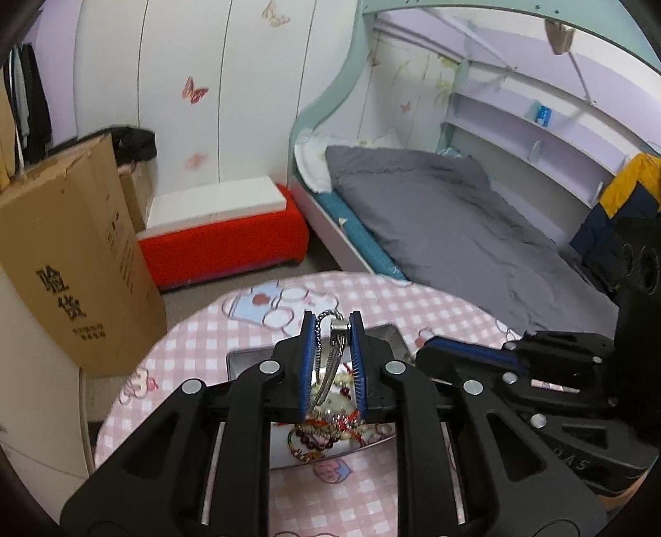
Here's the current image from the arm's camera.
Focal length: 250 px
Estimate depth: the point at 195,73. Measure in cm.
78.5 cm
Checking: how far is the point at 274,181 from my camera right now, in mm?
1358 mm
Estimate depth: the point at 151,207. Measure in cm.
95.6 cm
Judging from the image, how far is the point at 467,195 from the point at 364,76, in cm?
84.7 cm
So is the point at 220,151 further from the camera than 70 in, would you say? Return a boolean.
false
